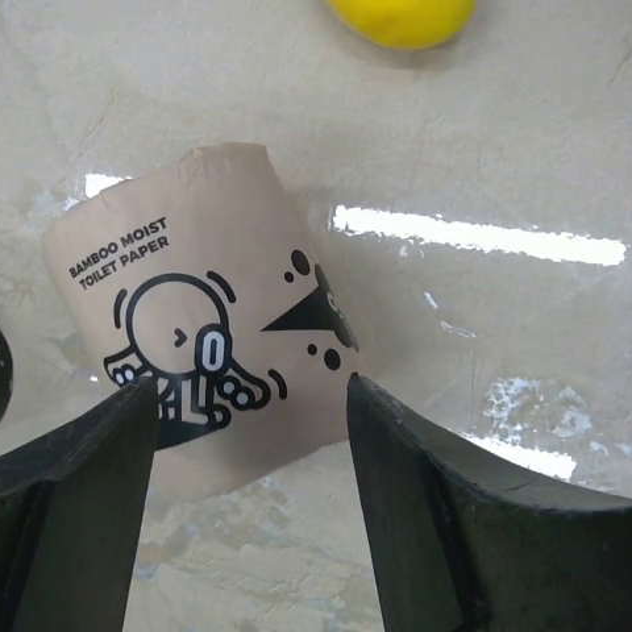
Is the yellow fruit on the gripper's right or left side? right
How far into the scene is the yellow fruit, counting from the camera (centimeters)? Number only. 20.9
